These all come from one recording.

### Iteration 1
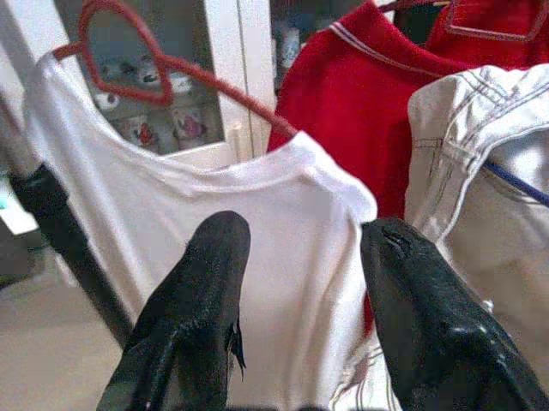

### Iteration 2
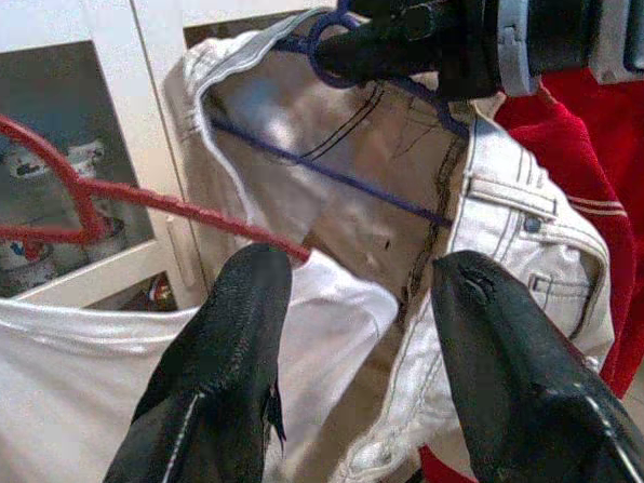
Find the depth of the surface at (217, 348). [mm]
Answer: 65
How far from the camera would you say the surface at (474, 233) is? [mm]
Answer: 242
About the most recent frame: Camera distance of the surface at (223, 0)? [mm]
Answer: 640
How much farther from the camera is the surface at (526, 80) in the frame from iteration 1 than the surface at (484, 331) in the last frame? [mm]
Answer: 163
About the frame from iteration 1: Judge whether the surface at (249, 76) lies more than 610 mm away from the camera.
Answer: Yes
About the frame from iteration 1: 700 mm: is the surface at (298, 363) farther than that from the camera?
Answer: No
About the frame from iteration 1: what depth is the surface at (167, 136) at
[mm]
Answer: 861
